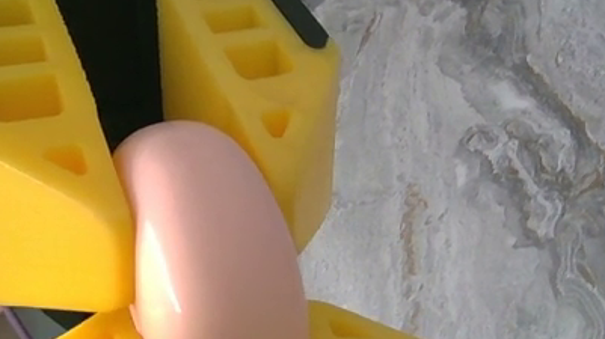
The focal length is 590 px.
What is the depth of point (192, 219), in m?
0.071
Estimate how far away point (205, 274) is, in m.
0.068
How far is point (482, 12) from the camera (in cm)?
47.4
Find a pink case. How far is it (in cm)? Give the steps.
Location: (214, 309)
Opposite edges: (133, 303), (299, 272)
Size in pixels = √((299 - 133)² + (303 - 272)²) = 169 px
Physical size ≈ 2.1 cm
Depth = focal length × physical size / size in pixels = 590 × 2.1 / 169 = 7.3 cm
